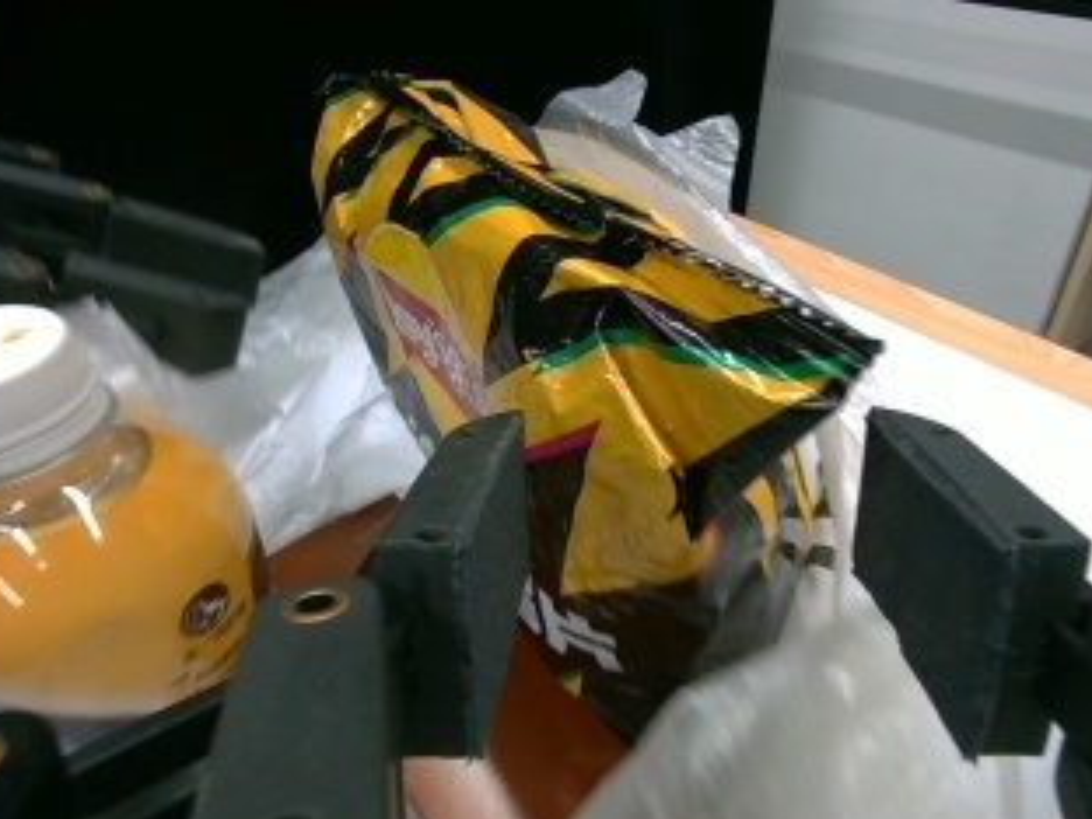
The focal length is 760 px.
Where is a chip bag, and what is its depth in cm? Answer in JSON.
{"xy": [544, 306], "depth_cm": 11.6}
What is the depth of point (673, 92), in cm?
140.8
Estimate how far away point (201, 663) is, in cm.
15.2
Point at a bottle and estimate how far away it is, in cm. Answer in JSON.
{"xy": [85, 579], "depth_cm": 13.2}
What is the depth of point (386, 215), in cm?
15.3
